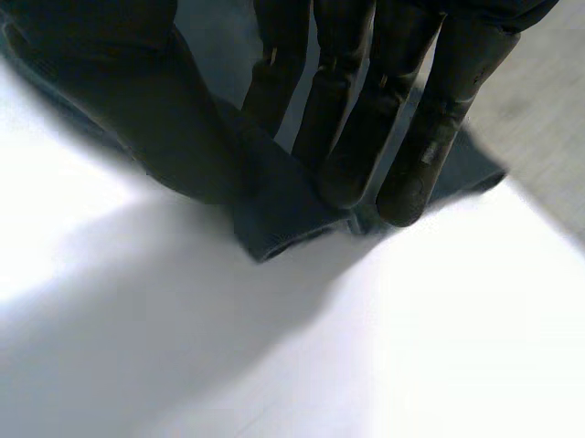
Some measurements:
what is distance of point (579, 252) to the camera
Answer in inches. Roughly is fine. roughly 19 in
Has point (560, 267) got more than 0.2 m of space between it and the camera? yes
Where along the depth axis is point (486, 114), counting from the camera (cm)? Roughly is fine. roughly 52 cm
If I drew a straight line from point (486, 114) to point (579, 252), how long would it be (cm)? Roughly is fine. roughly 23 cm
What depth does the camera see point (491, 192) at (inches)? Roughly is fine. roughly 18 in
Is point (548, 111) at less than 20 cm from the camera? no
